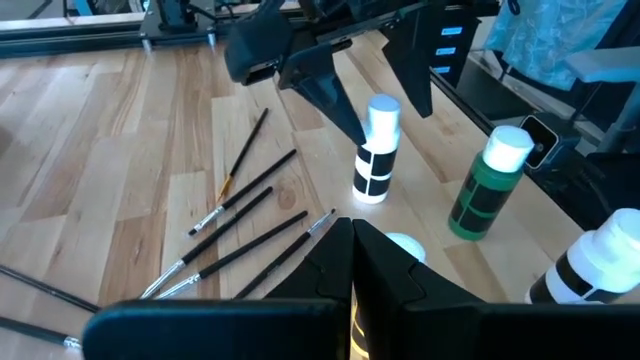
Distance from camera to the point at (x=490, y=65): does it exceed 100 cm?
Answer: Yep
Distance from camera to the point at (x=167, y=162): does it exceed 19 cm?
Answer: Yep
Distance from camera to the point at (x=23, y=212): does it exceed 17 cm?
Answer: Yep
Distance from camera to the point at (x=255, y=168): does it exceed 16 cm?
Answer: Yep
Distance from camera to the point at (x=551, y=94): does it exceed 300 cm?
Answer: Nope
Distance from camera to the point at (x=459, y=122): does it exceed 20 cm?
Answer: Yep
